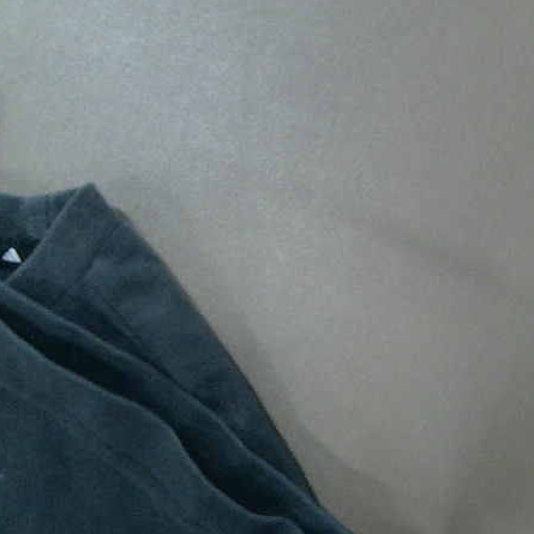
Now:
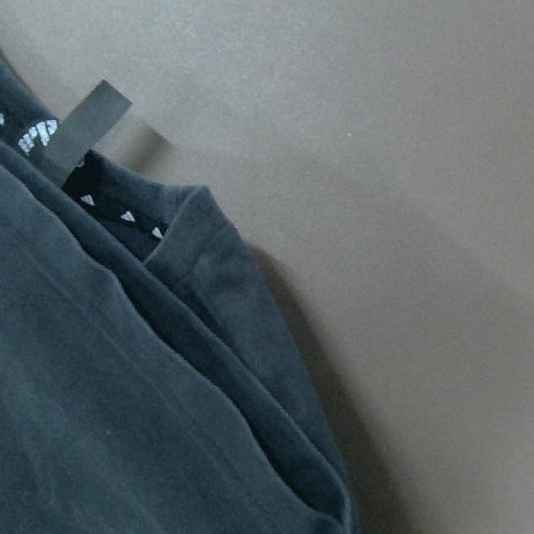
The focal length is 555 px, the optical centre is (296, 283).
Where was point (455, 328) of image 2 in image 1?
out of view
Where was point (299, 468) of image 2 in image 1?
moved
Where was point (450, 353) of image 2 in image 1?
[532, 409]
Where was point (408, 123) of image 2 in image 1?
[450, 99]
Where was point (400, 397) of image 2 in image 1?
[464, 476]
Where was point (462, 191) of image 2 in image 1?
[531, 184]
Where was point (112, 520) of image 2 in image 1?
out of view
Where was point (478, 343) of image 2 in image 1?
out of view
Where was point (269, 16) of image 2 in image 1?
out of view
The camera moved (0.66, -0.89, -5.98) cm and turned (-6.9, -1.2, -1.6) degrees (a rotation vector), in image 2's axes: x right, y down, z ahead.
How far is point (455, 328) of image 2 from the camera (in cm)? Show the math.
Match in image 1: out of view, so can't triangulate
Depth ≈ 20.5 cm
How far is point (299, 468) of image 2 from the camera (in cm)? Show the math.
Match in image 1: it moved, so can't triangulate
Depth ≈ 18.9 cm
